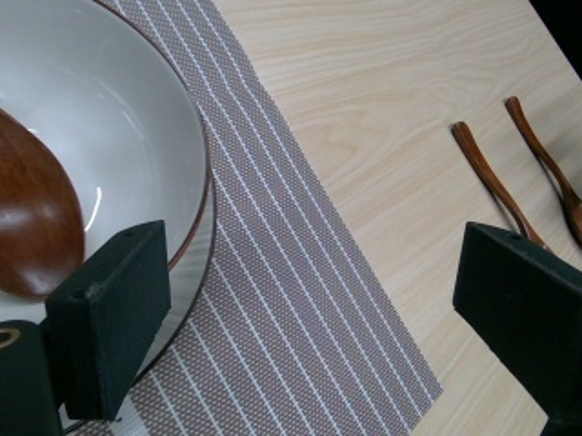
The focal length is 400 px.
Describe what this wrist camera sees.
A white bowl with a brown rim sits on a plate at the left, with a large brown wooden utensil head inside it. They rest on a striped grey-purple placemat on a light wood-grain table, and two slim wooden utensils lie at the right. Dark gripper fingers reach in from the lower left and right.
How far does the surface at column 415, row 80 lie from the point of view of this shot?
34.7 cm.
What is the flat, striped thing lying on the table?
A woven placemat
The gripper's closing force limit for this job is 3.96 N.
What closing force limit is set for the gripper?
3.96 N
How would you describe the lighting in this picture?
Fairly even, slightly dim indoor light
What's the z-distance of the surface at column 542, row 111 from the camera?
45.2 cm.
